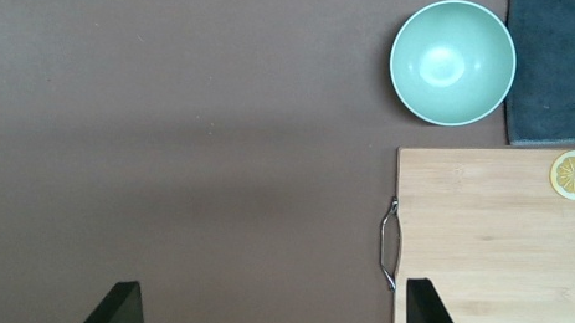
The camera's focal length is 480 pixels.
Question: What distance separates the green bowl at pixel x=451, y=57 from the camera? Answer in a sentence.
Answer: The z-distance from the camera to the green bowl at pixel x=451, y=57 is 549mm.

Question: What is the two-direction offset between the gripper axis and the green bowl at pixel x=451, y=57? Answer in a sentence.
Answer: Depth aside, aligning with the green bowl at pixel x=451, y=57 needs a move of 180mm right and 80mm up.

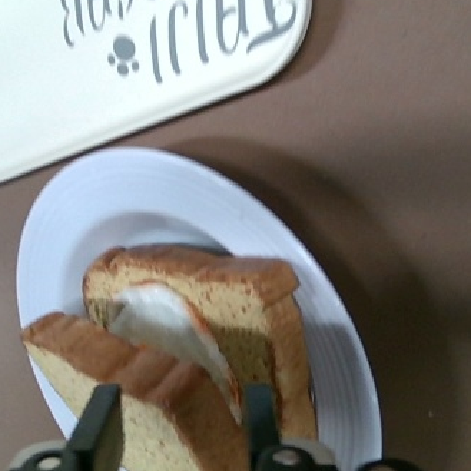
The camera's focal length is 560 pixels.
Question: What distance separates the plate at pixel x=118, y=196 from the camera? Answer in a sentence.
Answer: The z-distance from the camera to the plate at pixel x=118, y=196 is 259mm.

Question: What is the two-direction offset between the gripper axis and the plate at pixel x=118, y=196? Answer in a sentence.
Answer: Depth aside, aligning with the plate at pixel x=118, y=196 needs a move of 35mm left and 54mm up.

